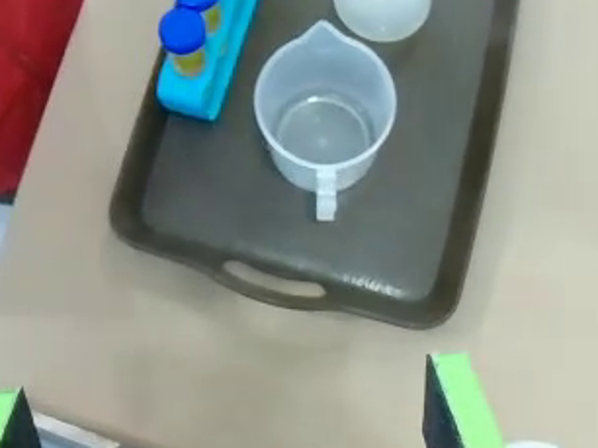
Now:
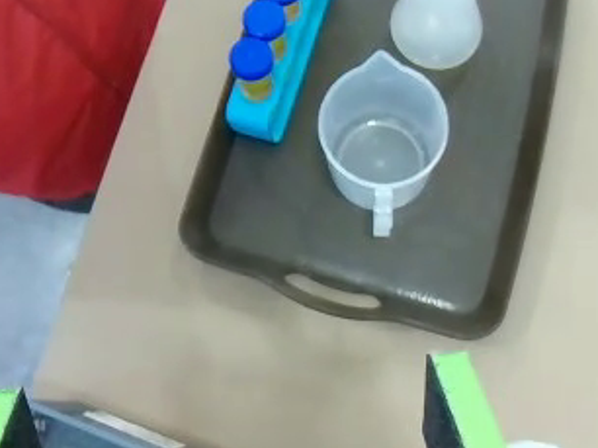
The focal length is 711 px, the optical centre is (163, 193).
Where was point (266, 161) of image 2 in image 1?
[201, 140]
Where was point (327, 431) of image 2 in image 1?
[271, 428]
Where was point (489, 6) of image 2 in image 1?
out of view
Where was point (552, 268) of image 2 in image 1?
[508, 253]
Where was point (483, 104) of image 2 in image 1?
[433, 79]
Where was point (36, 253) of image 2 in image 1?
out of view
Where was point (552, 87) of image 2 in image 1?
[507, 60]
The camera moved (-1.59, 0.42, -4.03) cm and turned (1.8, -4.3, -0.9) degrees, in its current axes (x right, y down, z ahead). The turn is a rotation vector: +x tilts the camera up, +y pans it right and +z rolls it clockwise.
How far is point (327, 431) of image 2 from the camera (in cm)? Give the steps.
Same point in image 1: (271, 428)
Lens distortion: too large to triangulate
Depth: about 57.3 cm
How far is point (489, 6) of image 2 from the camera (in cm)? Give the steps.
Same point in image 1: out of view, so can't triangulate
Depth: about 60.9 cm
